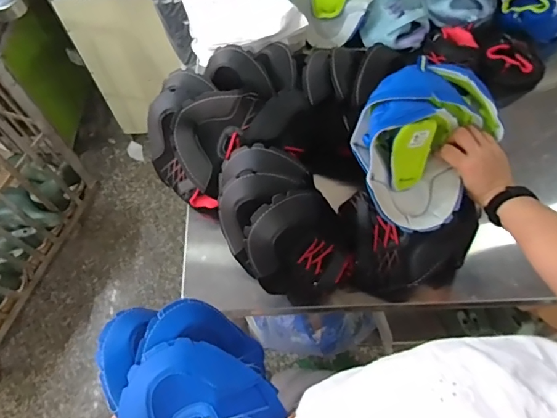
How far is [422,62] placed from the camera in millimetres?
611

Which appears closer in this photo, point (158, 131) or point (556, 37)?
point (158, 131)

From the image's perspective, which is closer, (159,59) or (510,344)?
(510,344)

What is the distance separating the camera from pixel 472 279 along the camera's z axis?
0.717 m

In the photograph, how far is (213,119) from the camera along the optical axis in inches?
25.50

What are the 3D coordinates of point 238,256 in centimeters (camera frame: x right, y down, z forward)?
(-6.3, 7.3, 65.5)

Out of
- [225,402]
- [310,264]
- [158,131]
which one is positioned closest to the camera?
[225,402]

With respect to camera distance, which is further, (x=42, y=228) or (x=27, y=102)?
(x=42, y=228)

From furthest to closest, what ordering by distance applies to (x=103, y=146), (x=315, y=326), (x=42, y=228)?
(x=103, y=146) → (x=42, y=228) → (x=315, y=326)

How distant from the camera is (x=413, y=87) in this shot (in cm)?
59.3

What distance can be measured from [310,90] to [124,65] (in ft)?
2.850

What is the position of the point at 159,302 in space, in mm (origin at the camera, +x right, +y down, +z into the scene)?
(-419, 325, 1469)

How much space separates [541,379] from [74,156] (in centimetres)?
132.5

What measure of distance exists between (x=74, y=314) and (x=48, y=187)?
1.585 ft

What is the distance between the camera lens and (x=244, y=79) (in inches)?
27.26

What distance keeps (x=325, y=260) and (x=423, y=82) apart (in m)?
0.289

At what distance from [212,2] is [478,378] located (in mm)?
817

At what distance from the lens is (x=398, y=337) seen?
109.6 cm

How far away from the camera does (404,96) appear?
22.87 inches

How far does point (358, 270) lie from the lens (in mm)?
666

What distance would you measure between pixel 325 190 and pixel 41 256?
3.081ft

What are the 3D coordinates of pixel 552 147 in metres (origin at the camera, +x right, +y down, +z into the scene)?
(0.554, -0.126, 0.867)

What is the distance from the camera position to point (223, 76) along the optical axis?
27.41 inches
